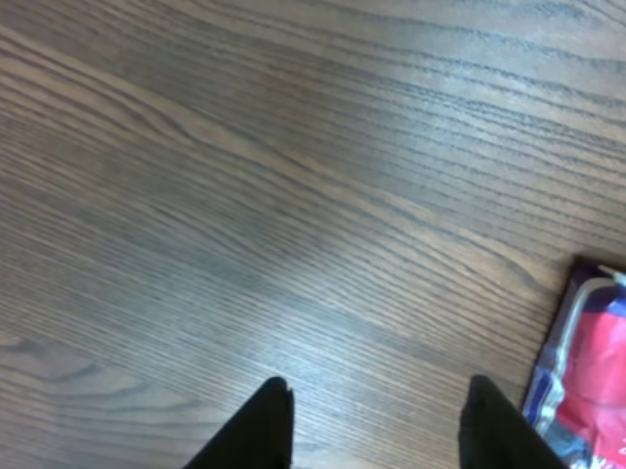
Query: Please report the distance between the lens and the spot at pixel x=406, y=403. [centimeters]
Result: 29.5 cm.
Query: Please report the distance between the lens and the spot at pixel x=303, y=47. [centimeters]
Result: 23.5 cm.
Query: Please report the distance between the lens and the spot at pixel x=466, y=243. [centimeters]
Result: 25.9 cm.
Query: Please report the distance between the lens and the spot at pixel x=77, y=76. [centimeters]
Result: 24.9 cm.
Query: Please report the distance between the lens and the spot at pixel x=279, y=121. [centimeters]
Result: 24.7 cm.
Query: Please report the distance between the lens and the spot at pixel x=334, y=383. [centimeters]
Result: 29.4 cm.
